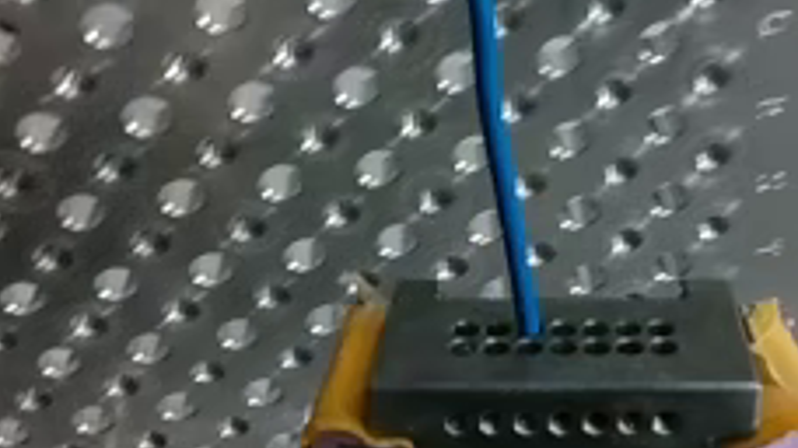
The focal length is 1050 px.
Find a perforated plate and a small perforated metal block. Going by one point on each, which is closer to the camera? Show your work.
Perforated plate: at (138, 127), depth ≈ 20.5 cm
Small perforated metal block: at (635, 376), depth ≈ 11.2 cm
Comparison: 11.2 < 20.5
Answer: small perforated metal block
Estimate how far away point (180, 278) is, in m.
0.228
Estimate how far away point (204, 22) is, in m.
0.193
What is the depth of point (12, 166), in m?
0.206
